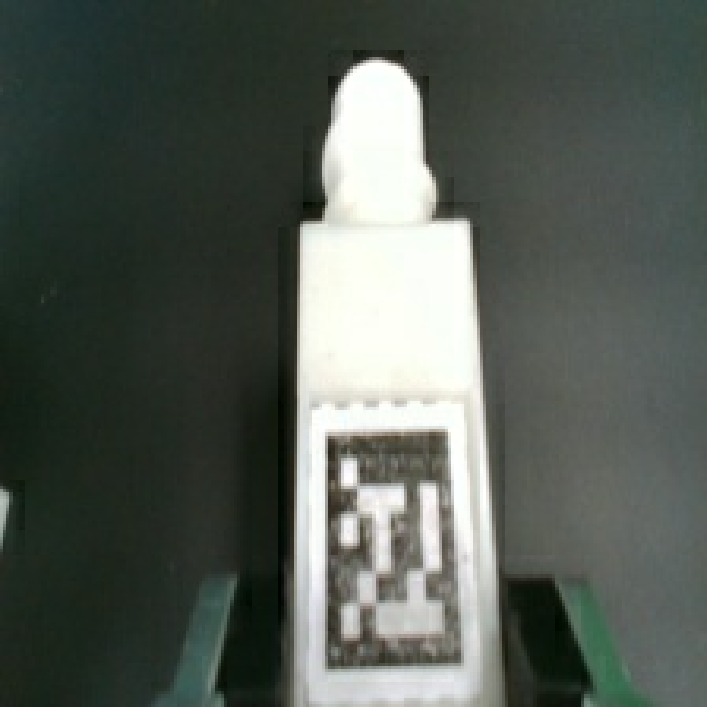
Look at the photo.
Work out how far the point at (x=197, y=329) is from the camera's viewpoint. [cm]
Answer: 11.2
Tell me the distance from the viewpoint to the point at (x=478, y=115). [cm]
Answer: 12.9
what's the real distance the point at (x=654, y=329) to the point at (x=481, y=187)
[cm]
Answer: 4.4
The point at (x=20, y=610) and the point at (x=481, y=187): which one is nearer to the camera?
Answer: point at (x=20, y=610)
